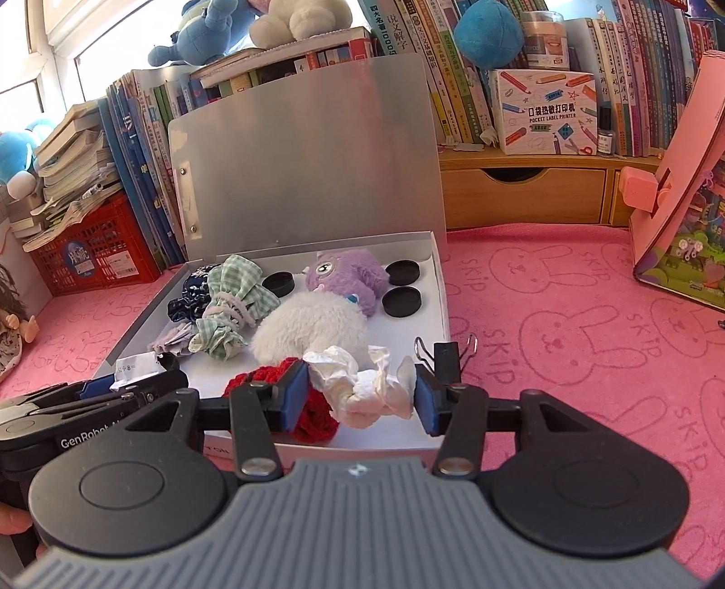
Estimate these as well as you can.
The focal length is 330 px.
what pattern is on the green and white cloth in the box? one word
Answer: checkered
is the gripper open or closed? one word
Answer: open
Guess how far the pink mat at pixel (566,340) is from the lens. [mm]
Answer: 222 millimeters
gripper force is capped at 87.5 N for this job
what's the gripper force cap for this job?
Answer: 87.5 N
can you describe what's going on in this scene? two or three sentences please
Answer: a gripper is reaching over a pink table towards an open box holding soft toys, bits of cloth, black round discs and a crumpled white tissue. rows of books stand behind it, some on a wooden shelf with a drawer. there are more plush toys up top and a red basket off to the left.
